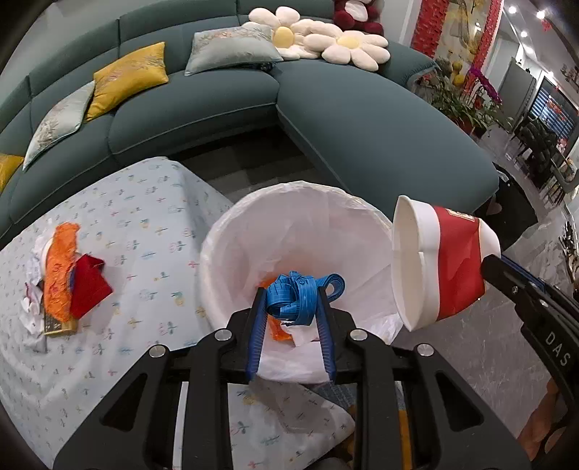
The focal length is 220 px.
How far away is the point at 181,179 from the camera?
0.347 meters

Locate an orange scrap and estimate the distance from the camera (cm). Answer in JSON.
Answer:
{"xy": [279, 331], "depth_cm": 34.8}

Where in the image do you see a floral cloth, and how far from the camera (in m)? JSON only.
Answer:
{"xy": [127, 217], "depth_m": 0.289}

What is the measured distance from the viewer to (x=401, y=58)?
86.3cm

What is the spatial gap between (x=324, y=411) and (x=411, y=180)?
1.667ft

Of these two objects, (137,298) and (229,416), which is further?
(137,298)

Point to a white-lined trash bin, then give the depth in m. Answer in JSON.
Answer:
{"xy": [318, 224], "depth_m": 0.362}

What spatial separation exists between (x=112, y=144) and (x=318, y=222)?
0.788 m

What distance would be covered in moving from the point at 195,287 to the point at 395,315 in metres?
0.232

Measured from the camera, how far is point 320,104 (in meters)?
0.619

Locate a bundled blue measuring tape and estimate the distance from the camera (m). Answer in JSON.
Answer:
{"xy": [308, 286], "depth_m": 0.111}

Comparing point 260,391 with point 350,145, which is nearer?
point 260,391

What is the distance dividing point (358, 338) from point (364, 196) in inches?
18.90

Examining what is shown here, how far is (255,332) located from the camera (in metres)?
0.084

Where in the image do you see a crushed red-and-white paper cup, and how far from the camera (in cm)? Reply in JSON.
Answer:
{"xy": [434, 260], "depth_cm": 11.5}

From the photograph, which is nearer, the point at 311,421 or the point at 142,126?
the point at 311,421

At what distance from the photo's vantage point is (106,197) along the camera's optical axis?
1.012 feet

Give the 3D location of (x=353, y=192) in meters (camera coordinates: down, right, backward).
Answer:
(-0.108, 0.157, -0.538)

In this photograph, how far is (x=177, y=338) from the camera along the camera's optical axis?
0.207 m

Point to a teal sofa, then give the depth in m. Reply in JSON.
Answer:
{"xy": [362, 119], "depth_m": 0.570}

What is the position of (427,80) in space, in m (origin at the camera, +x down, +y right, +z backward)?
(-1.116, 0.993, -1.085)

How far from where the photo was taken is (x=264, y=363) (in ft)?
0.570

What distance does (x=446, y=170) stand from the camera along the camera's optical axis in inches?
19.85
